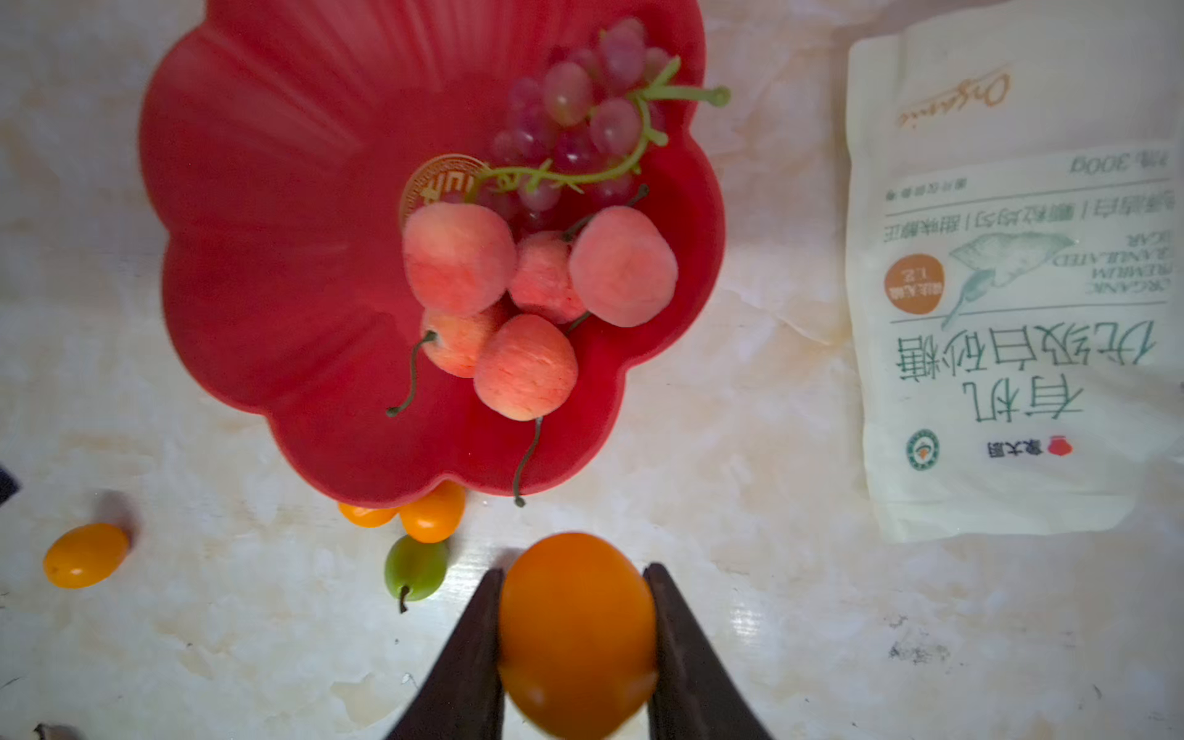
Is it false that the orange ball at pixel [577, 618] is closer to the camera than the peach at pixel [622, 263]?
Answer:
No
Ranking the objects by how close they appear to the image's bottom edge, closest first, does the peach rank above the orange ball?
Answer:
No
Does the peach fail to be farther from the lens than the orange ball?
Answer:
No
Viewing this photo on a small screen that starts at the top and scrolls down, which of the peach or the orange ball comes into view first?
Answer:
The peach
